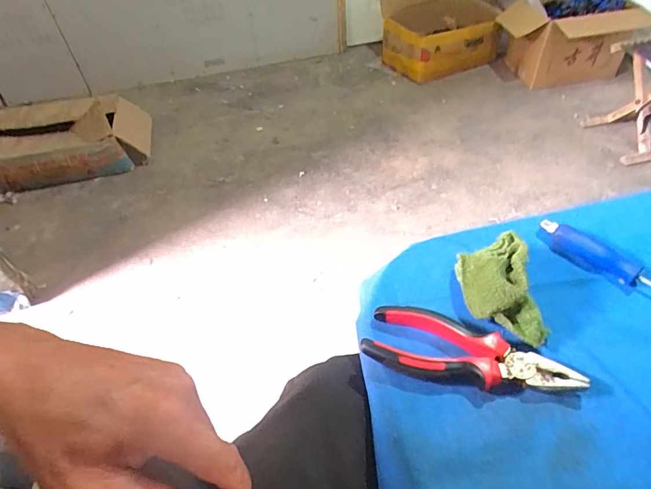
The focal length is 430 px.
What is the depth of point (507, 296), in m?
0.35
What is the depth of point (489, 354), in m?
0.33
